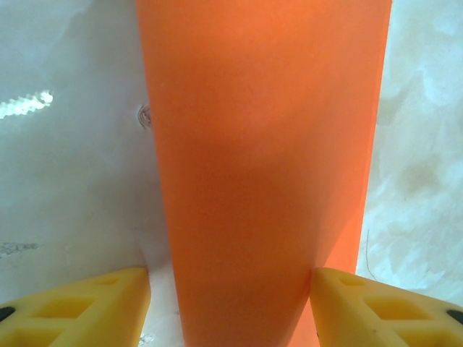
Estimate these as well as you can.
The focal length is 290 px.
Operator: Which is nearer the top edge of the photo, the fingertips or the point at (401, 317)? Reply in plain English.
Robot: The fingertips are closer to the top edge than the point at (401, 317).
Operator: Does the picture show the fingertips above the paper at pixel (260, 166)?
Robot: No.
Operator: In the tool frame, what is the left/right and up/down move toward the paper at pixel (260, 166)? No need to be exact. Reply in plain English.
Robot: In gripper coordinates, pointing the fingers straight at the paper at pixel (260, 166) calls for a shift of 1 cm to the right and 4 cm up.
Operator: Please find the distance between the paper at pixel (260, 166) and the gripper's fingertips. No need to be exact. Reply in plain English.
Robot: The distance separating the paper from the fingertips is 4 cm.
